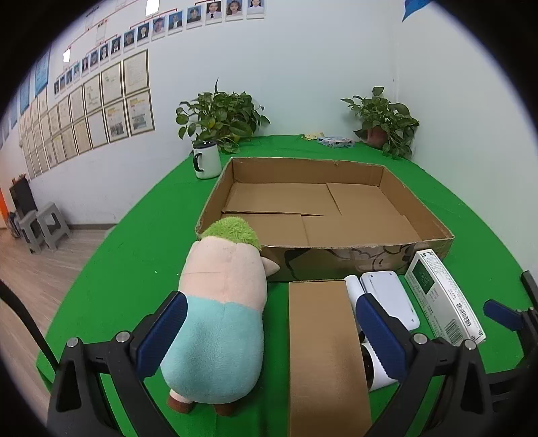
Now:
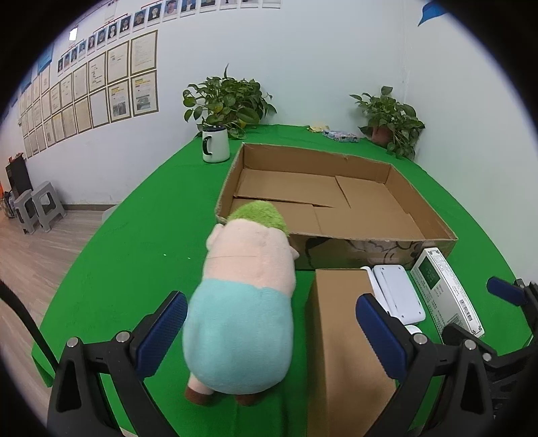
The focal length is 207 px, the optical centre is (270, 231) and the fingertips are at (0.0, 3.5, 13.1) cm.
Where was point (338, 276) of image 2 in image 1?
[312, 288]
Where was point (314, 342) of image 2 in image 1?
[289, 355]
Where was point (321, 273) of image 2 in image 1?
[294, 285]
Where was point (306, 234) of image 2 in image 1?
[283, 246]
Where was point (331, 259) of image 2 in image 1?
[316, 269]
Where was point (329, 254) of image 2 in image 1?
[313, 264]
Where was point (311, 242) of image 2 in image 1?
[289, 254]
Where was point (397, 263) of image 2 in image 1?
[388, 269]
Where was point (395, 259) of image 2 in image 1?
[386, 265]
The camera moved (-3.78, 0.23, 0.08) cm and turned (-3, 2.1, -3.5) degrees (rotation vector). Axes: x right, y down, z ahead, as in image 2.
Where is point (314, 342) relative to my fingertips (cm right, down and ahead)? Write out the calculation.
In image 1: (289, 355)
Lens distortion: too large to triangulate
Depth ≈ 17.7 cm
Right of the camera ≈ 4.3 cm
Down from the camera ≈ 10.8 cm
From the fingertips = (right, down, depth) - fingertips = (4.3, 10.8, 17.7) - (0.0, 3.5, 13.1) = (4.3, 7.3, 4.6) cm
Is that point where the fingertips would close? no
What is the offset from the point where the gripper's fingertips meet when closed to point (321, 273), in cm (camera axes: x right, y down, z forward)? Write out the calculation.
In image 1: (294, 285)
Lens distortion: small
Corrected for the turn = (294, 285) rotated by (3, -2.1, 3.5) degrees = (283, 275)
Parallax in x = 283 - 321 = -38 px
Pixels from centre = 283 - 270 = 13 px
Depth = (focal length · move right - pixels from centre · move ahead) / parallax = (207 · (-3.78) - 13 · 0.08) / (-38) = (-782.46 - 1.04) / (-38) = -783.5 / (-38) = 20.6 cm
Right of the camera ≈ 5.3 cm
Down from the camera ≈ 4.4 cm
From the fingertips = (right, down, depth) - fingertips = (5.3, 4.4, 20.6) - (0.0, 3.5, 13.1) = (5.3, 0.9, 7.5) cm
Is that point where the fingertips would close? no
